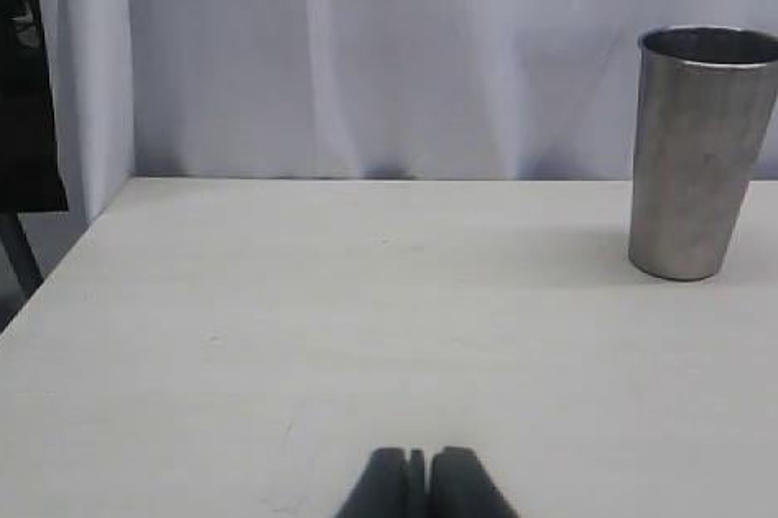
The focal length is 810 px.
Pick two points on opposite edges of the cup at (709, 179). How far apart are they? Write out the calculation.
Real span ≈ 15.5 cm
Endpoints: (705, 276), (717, 27)
Span in pixels = sqrt((717 - 705)^2 + (276 - 27)^2) = 249 px
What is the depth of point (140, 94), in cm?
64.1
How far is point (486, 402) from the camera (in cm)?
42.6
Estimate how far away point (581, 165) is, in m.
0.671
